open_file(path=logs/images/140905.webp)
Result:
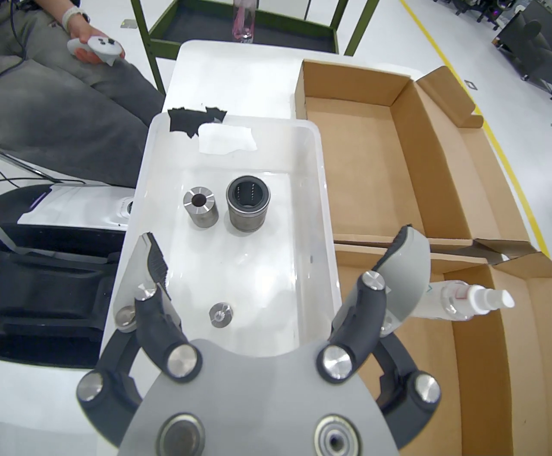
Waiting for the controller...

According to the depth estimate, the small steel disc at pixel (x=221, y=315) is 210 mm from the camera.
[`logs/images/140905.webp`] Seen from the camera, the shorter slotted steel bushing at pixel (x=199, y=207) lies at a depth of 252 mm.
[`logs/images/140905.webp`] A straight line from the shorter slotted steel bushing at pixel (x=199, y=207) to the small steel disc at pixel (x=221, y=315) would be 126 mm long.
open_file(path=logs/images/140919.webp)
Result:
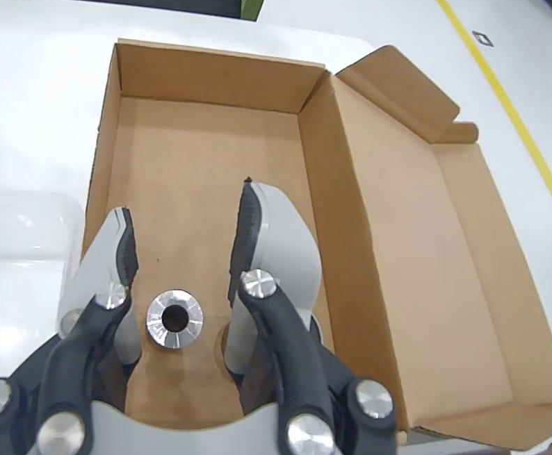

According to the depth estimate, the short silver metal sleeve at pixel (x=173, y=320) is 226 mm from the camera.
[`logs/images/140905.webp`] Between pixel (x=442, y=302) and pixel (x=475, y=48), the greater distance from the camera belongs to pixel (x=475, y=48).
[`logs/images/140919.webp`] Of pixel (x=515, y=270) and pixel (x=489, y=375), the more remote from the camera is pixel (x=515, y=270).
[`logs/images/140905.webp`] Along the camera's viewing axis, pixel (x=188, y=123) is 248 mm out.
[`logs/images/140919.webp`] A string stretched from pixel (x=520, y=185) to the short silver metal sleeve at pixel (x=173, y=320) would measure 1734 mm.
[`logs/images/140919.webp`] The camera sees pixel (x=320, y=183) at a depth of 345 mm.
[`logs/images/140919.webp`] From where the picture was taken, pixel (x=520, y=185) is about 1557 mm away.
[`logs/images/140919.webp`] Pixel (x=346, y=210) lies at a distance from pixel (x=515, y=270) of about 244 mm.
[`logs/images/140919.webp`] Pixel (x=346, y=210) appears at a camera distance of 307 mm.
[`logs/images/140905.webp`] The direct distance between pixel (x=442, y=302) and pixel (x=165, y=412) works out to 250 mm.
